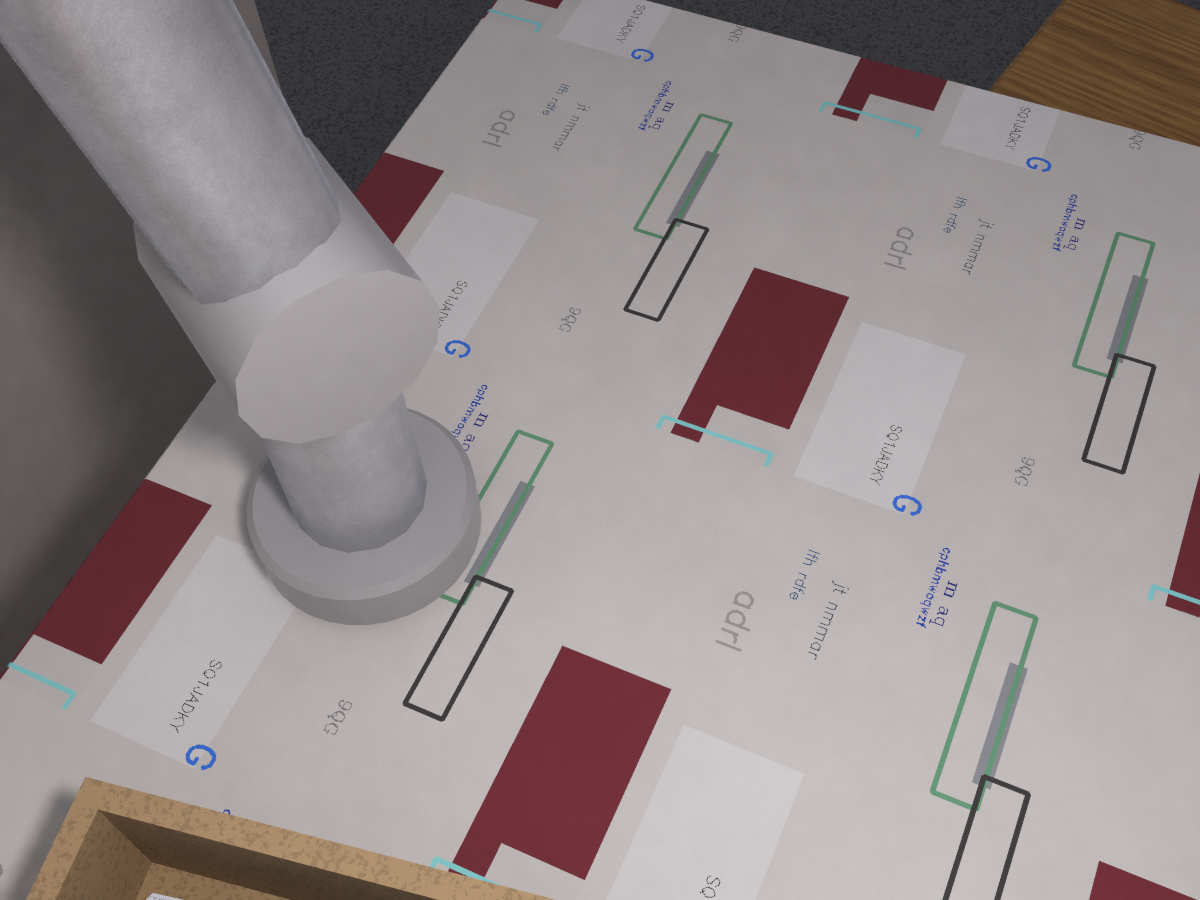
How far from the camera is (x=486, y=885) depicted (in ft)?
1.782

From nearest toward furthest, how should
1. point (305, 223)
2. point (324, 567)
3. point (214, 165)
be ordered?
point (214, 165), point (305, 223), point (324, 567)

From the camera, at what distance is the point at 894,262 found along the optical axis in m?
0.807

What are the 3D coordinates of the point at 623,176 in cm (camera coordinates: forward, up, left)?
(85.3, 16.8, -1.4)

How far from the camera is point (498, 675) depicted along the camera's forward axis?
2.209ft

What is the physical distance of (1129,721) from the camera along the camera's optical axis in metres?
0.648

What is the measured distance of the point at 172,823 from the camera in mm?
562

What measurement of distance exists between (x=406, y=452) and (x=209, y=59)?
9.84 inches

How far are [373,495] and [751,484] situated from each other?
20.4 cm

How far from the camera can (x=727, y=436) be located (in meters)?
0.745

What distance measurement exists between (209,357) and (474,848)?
25.4 cm

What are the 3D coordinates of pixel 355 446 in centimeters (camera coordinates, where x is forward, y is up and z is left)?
(60.5, 0.2, 10.7)

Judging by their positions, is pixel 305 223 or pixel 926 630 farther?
pixel 926 630

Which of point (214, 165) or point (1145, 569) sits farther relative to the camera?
point (1145, 569)

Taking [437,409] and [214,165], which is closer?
[214,165]

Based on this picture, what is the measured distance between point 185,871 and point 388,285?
29.2 cm

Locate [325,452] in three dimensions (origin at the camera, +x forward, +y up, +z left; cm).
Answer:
(60.1, -0.1, 11.9)

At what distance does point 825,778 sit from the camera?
639 mm

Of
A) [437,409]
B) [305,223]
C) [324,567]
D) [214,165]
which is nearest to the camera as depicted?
[214,165]

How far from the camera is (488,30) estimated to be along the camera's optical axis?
0.931 metres

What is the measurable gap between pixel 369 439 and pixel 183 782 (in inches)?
7.51

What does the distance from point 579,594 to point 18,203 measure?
0.531 m

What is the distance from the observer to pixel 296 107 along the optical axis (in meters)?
1.962
